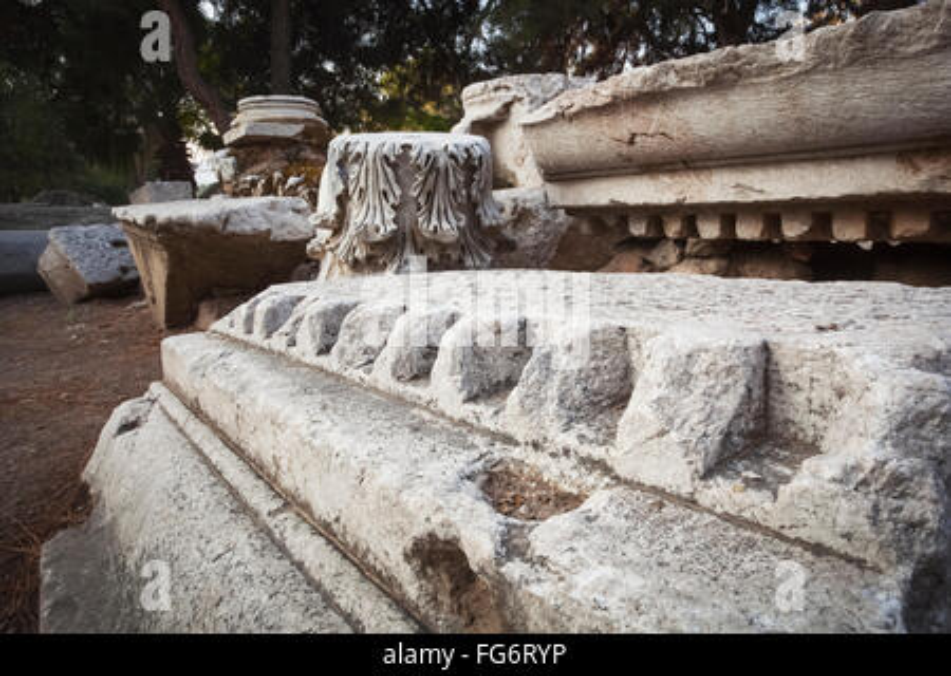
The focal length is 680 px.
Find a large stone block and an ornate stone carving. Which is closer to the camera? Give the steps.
Large stone block: at (197, 546), depth ≈ 103.1 cm
Ornate stone carving: at (404, 203), depth ≈ 193.5 cm
Comparison: 103.1 < 193.5
Closer to the camera: large stone block
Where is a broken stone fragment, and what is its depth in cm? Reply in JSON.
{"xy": [212, 248], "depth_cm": 280.3}
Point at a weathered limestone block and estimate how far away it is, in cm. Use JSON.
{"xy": [463, 533], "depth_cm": 79.1}
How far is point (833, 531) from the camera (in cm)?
71.1
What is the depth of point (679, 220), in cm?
188.6
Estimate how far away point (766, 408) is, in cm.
83.1
